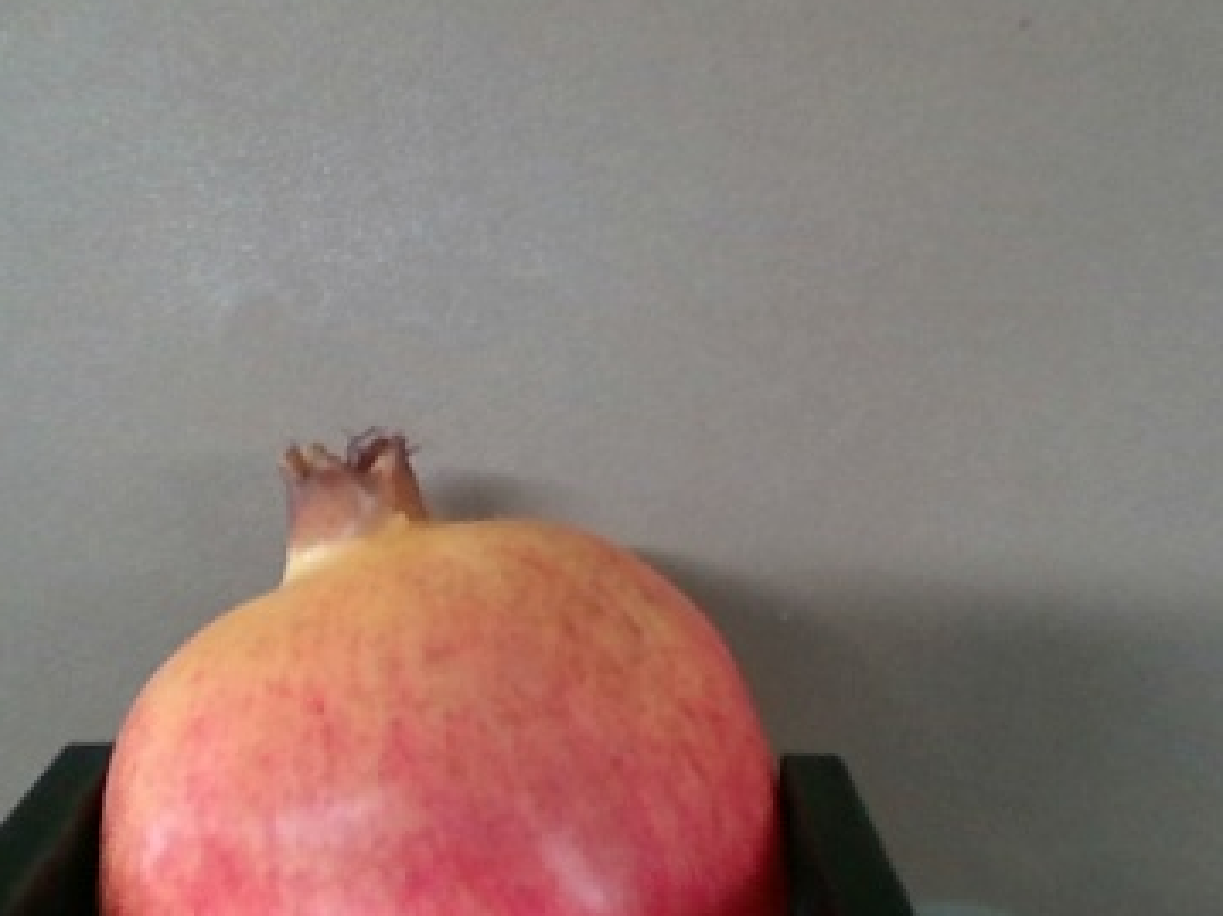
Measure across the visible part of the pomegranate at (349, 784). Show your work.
Actual size ~ 6.6 cm
Edge pixels: (107, 784), (771, 784)
Apparent size = 771 - 107 = 664 px
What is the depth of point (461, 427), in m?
0.190
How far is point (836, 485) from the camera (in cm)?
18.5
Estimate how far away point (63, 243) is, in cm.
19.7
